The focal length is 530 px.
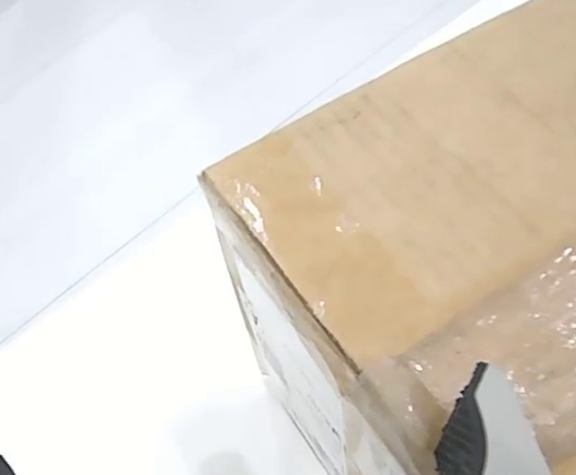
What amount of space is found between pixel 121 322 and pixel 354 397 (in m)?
0.240

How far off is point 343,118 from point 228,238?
2.31 inches

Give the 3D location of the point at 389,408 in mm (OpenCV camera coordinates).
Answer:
(24, 40, 124)

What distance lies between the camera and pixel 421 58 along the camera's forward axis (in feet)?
0.722

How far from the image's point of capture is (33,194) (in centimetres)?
142.9

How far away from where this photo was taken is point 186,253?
375mm

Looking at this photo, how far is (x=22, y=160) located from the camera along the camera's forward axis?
1525 millimetres

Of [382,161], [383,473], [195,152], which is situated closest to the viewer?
[383,473]

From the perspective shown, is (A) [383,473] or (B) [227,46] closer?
(A) [383,473]

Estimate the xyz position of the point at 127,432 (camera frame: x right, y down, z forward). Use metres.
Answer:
(-0.097, 0.118, 0.297)

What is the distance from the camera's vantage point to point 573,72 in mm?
207

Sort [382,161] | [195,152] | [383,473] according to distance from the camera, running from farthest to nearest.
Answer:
[195,152]
[382,161]
[383,473]

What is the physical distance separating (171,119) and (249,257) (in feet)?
4.675

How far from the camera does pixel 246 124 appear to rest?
4.830 feet

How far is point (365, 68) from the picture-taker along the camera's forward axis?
60.66 inches

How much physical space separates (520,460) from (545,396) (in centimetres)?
3.9

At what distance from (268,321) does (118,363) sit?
0.169 m

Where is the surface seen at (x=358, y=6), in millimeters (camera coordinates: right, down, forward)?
(197, -665, 1714)

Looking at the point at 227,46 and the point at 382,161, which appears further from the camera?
the point at 227,46

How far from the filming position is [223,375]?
1.038 ft

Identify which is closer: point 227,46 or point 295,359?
point 295,359

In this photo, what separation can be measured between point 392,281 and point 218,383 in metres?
0.188

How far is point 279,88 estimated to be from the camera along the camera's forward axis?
1542mm
